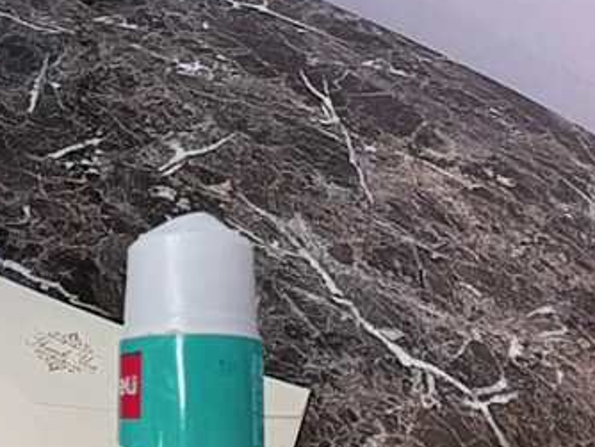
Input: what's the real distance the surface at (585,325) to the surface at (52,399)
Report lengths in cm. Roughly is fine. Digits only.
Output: 30
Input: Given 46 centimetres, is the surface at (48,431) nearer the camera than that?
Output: yes
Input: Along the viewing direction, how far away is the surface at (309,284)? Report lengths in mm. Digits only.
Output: 330
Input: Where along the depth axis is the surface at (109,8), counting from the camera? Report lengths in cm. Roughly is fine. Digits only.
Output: 54
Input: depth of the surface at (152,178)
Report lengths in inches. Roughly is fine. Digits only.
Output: 14
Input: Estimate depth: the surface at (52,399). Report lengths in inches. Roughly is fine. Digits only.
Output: 9
